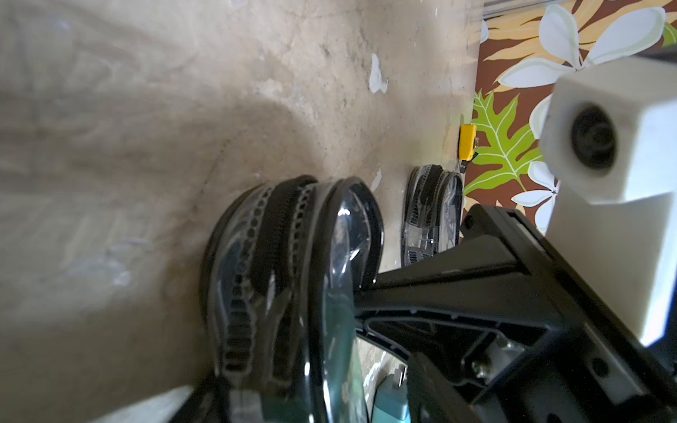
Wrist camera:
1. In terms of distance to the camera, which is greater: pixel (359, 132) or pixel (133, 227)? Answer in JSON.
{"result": "pixel (359, 132)"}
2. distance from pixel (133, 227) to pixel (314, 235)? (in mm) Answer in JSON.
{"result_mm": 43}
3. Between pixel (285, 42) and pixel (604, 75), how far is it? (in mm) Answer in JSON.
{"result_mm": 102}
